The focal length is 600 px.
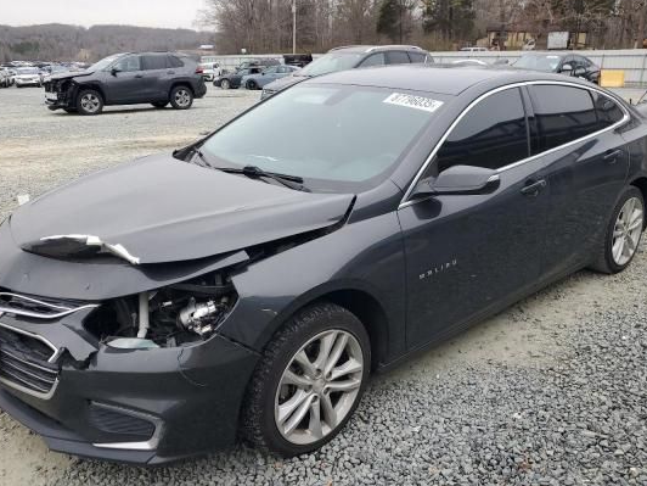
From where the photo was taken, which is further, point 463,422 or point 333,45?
point 333,45

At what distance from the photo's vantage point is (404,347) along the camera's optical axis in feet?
9.71

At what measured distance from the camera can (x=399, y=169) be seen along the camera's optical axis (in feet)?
9.55

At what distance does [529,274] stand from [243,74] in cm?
3121

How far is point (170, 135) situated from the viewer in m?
12.3

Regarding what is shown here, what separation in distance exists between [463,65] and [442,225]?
158 centimetres

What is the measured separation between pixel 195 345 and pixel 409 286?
111 cm

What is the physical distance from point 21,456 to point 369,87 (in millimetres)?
2637

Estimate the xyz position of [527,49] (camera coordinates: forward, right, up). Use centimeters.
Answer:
(4939, 1682, 1595)

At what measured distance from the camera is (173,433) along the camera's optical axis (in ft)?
7.32

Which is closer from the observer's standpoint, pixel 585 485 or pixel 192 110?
pixel 585 485

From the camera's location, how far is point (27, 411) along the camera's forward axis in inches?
94.4

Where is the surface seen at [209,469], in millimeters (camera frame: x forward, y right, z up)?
(2575, -491, -977)

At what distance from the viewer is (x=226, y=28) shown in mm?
73958

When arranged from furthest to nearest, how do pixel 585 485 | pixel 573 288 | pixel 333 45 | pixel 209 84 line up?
pixel 333 45
pixel 209 84
pixel 573 288
pixel 585 485

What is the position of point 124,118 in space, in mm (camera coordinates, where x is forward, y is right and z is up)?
(15823, -5211, 3251)

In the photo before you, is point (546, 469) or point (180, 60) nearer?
point (546, 469)

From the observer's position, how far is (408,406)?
3.02m

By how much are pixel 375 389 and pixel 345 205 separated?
108 cm

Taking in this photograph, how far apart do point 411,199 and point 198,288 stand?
1.14m

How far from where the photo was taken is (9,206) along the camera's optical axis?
6.75 meters

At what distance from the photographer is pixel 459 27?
217ft

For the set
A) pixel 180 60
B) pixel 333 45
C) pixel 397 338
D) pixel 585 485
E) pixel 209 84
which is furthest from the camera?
pixel 333 45
